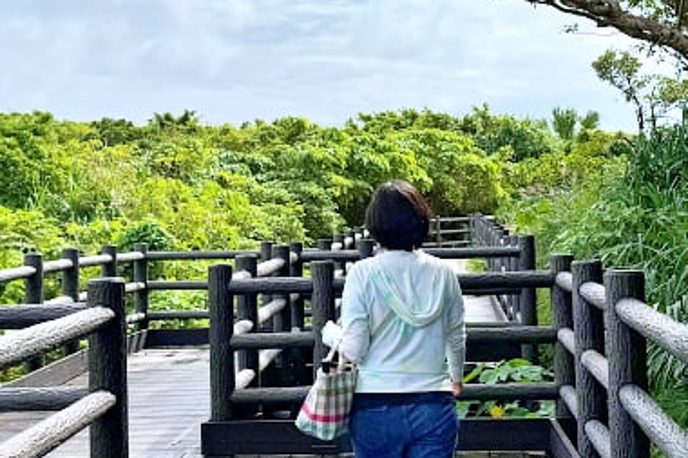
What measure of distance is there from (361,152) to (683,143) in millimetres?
24948

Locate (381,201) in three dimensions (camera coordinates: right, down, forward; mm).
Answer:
(108, -78, 3171)

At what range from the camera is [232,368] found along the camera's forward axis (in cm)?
613

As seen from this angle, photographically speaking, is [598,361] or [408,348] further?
[598,361]

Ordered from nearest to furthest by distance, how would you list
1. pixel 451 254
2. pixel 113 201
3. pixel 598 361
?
pixel 598 361
pixel 451 254
pixel 113 201

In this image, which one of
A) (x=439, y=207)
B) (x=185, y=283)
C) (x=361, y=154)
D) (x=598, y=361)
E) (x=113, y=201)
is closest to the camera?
(x=598, y=361)

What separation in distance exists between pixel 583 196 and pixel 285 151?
23.0m

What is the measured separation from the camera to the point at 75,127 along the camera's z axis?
4505 cm

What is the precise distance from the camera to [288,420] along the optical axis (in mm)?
5964

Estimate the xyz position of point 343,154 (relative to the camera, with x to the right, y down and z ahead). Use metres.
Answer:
(-0.02, -2.31, 34.39)

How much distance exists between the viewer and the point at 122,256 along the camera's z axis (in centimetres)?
1095

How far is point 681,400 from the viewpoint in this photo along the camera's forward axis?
498 centimetres

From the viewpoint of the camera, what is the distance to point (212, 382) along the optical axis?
608cm

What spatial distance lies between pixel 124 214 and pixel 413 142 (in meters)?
22.1

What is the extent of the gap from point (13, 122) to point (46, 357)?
1422 centimetres

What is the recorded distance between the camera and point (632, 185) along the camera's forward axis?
966cm

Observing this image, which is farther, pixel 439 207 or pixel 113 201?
pixel 439 207

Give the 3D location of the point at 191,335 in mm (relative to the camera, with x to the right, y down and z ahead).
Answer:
(-1659, 1164, 11947)

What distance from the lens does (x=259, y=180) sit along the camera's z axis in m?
31.2

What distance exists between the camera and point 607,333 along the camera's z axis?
3.76 metres

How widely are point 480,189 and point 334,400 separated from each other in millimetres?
39100

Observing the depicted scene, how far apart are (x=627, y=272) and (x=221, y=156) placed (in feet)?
94.7
